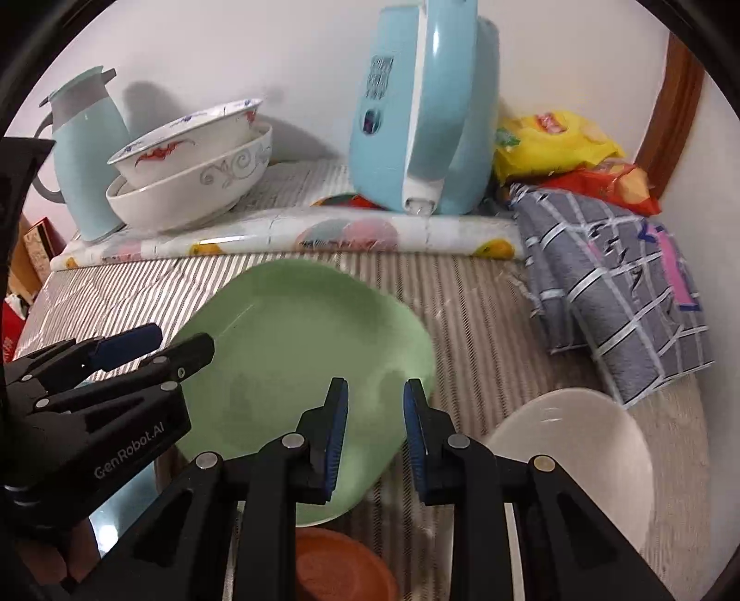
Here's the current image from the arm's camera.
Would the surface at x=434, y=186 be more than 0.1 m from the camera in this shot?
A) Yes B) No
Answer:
A
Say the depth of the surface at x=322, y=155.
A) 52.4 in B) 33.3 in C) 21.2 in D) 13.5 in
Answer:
D
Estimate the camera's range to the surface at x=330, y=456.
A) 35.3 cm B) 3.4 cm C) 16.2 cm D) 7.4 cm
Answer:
D
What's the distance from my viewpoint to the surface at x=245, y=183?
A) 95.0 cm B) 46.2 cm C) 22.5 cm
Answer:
C
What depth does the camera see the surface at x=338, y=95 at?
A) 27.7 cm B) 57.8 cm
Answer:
A
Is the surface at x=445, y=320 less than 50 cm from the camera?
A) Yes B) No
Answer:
A
